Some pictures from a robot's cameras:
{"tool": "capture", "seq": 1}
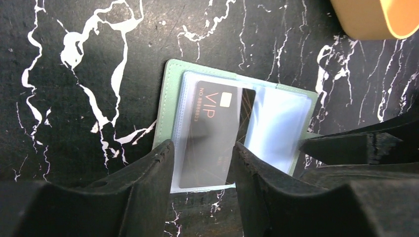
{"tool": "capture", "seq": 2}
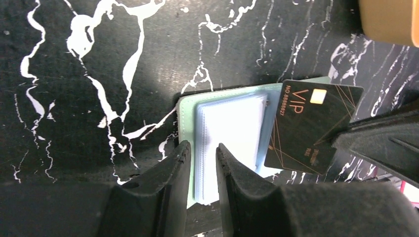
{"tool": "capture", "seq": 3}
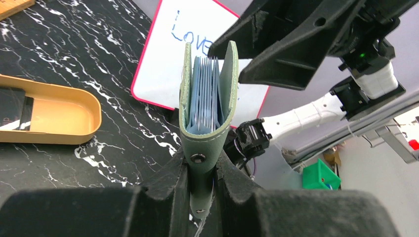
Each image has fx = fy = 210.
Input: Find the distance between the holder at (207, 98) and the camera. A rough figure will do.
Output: 0.10 m
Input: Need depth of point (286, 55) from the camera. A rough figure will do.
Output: 0.19 m
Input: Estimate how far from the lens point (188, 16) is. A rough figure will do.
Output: 0.51 m
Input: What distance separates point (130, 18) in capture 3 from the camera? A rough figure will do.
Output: 0.71 m
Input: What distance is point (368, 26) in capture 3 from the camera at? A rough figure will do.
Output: 0.26 m
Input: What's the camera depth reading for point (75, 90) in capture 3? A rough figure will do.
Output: 0.40 m
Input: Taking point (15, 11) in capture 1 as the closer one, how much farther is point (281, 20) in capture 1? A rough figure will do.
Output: 0.07 m
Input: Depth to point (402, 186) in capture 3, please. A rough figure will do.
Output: 2.32 m
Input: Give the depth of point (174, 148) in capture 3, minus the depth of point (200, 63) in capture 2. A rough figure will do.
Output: 0.39 m
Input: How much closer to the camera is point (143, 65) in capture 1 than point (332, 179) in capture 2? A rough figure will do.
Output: 0.19 m
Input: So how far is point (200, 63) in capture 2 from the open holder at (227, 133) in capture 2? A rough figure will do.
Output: 0.06 m
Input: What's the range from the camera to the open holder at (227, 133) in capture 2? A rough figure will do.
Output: 0.17 m
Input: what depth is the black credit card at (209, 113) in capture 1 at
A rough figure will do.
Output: 0.17 m
